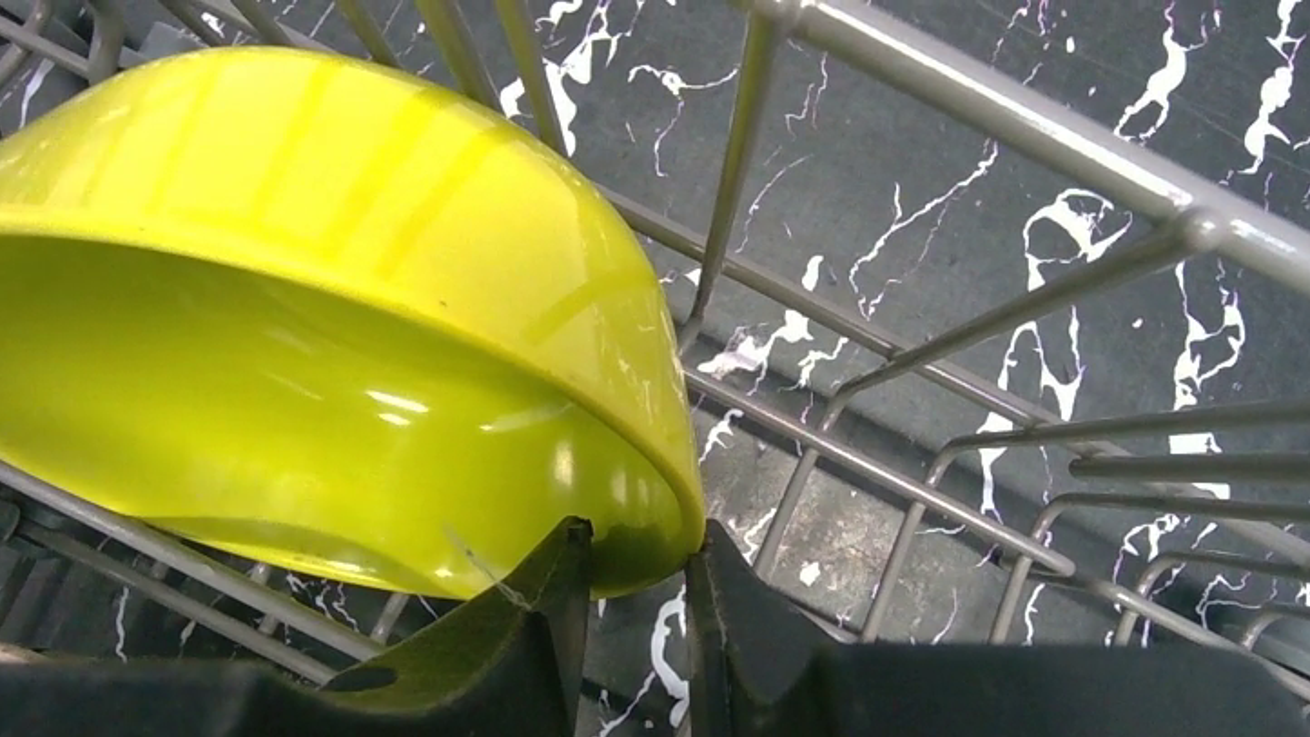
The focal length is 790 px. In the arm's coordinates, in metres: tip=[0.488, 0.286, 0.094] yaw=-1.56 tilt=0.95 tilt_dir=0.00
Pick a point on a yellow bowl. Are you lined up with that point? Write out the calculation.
Yellow bowl: at (287, 316)
Where the gripper would land, going straight down: (634, 536)
Offset right in the image ≈ -0.068 m
Offset up in the image ≈ 0.043 m
Image right, in the arm's axes = (cos(yaw), sin(yaw)) = (cos(-1.56), sin(-1.56)) = (0.011, -1.000)
Image up, in the arm's axes = (-sin(yaw), cos(yaw)) = (1.000, 0.011)
Move = offset right · image right + offset up · image up = -0.068 · (0.011, -1.000) + 0.043 · (1.000, 0.011) = (0.042, 0.068) m
New position = tip + move = (0.488, 0.286) + (0.042, 0.068) = (0.530, 0.354) m
Length of the move = √(0.042² + 0.068²) = 0.080 m
Lined up (within 0.02 m)? 0.080 ≥ 0.02, so no
